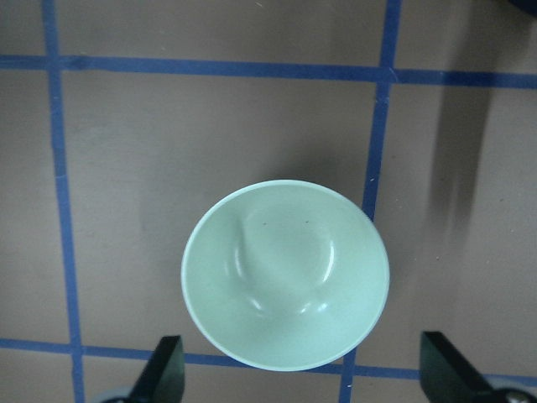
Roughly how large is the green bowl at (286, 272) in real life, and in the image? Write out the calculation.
Physical span ≈ 13.3 cm
Edge pixels: (181, 275), (388, 275)
Apparent span = 388 − 181 = 207 px
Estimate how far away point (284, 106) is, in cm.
27.6
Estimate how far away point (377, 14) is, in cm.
25.7
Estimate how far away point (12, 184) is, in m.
0.304
